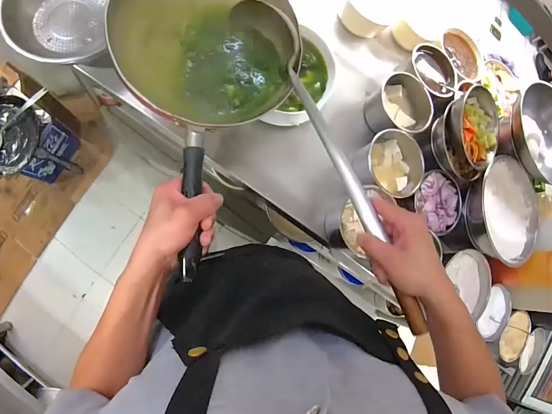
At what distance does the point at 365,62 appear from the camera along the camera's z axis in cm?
72.1

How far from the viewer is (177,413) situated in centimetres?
19.6

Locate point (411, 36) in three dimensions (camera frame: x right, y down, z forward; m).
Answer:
(0.329, -0.375, 0.710)

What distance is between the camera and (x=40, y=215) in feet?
4.050

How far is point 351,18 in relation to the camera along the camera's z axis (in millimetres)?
706

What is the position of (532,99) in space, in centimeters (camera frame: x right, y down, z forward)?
(55.4, -19.9, 57.6)

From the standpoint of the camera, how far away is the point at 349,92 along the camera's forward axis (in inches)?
27.12

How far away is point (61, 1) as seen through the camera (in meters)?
0.497

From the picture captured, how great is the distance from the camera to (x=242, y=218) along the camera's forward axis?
1026 millimetres

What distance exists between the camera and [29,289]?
3.967 feet

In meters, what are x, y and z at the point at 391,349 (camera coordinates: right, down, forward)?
(0.112, 0.133, 0.303)

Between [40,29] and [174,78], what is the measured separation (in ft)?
1.023

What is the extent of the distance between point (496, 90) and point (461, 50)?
0.132 m

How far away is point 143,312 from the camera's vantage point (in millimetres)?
363
